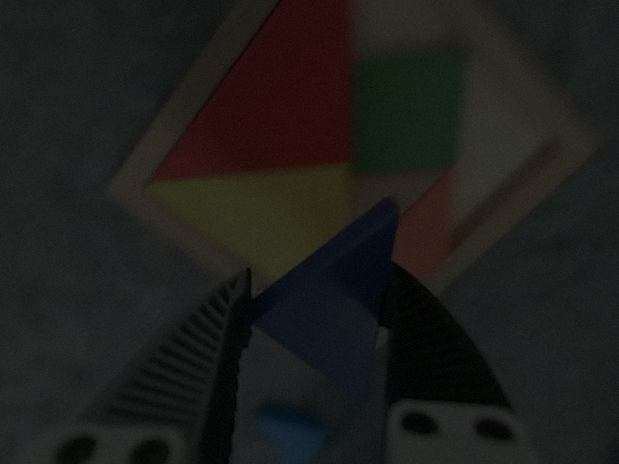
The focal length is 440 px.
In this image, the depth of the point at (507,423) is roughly 74 mm.
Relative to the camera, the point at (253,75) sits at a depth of 137 mm.
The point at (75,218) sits 166 mm from the camera.
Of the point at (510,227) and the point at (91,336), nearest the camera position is the point at (510,227).
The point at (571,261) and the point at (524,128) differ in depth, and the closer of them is the point at (524,128).
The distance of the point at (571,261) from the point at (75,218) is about 195 mm.
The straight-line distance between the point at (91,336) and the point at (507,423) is 171 mm.
